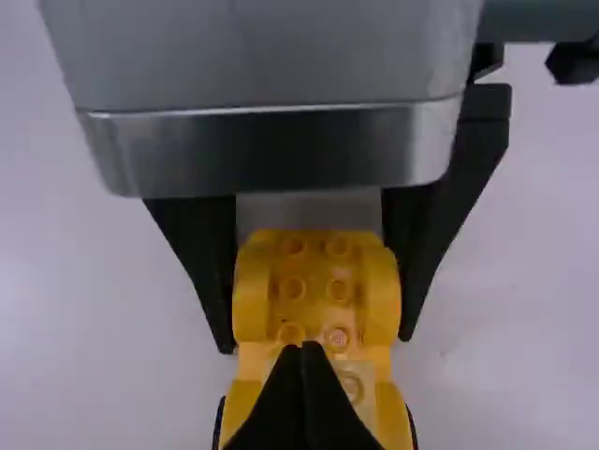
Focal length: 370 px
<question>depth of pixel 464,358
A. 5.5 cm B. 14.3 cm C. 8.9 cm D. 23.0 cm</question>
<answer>B</answer>
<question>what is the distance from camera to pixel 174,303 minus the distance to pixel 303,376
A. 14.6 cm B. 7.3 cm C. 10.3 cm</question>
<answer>B</answer>
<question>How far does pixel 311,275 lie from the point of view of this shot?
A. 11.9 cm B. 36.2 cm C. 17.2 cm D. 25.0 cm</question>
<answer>A</answer>
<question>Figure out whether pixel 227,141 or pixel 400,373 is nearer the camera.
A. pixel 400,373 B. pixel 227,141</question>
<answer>B</answer>
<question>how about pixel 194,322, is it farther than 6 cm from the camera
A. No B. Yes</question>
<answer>B</answer>
